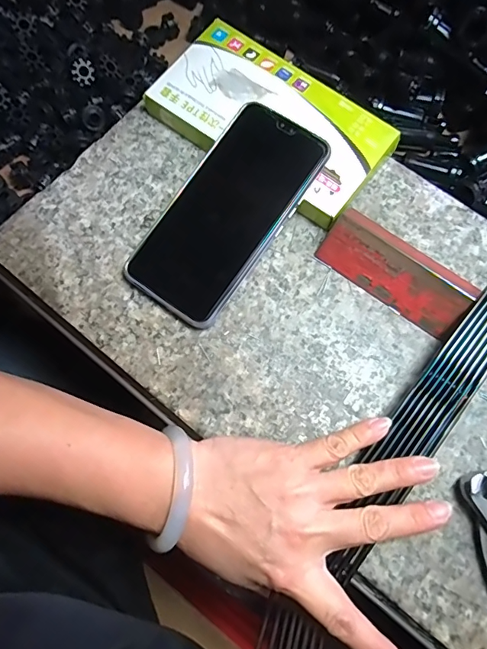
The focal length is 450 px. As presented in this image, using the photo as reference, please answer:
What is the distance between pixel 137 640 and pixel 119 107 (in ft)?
1.240

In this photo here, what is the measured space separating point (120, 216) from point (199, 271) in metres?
0.081

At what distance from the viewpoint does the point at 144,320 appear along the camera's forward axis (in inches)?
12.30

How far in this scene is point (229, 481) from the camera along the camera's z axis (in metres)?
0.254

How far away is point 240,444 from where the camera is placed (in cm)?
27.2

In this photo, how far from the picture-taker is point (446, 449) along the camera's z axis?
0.291 m

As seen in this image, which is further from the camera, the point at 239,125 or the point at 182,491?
the point at 239,125

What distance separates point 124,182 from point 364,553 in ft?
1.000

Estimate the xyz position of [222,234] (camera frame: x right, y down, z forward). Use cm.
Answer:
(-1.5, -6.3, 31.2)

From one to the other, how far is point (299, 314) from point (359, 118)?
15.6 centimetres

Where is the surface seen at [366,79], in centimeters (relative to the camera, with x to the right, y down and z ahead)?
(9.7, -19.3, 35.6)

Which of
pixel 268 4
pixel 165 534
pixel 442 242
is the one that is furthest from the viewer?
pixel 268 4

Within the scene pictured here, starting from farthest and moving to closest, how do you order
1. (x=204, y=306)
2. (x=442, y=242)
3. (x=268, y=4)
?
1. (x=268, y=4)
2. (x=442, y=242)
3. (x=204, y=306)

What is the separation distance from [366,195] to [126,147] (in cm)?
19.1

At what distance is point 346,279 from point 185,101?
182mm

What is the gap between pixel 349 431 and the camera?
276 millimetres

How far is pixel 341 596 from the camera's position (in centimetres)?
24.4

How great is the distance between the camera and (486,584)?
0.266m

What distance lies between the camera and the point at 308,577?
9.56 inches

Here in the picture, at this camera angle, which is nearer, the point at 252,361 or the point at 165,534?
the point at 165,534

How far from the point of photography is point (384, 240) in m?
0.306

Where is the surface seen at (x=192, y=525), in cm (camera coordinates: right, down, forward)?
(-2.8, 11.1, 24.9)

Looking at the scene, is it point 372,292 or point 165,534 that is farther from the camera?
point 372,292
